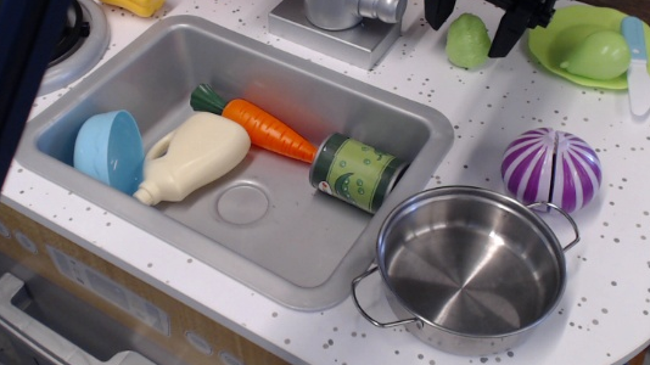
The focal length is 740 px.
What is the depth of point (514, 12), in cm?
48.5
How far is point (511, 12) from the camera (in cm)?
48.6
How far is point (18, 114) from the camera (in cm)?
18.3
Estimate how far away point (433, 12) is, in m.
0.528
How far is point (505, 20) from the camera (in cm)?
49.3
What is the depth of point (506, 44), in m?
0.508
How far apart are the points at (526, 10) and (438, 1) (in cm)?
6.4
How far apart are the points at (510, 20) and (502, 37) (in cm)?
1.8
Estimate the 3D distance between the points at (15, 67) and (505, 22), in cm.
37.9
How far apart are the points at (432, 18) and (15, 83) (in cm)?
39.4
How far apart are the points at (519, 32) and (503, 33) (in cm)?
1.2
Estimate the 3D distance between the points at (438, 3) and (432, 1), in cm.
0.5
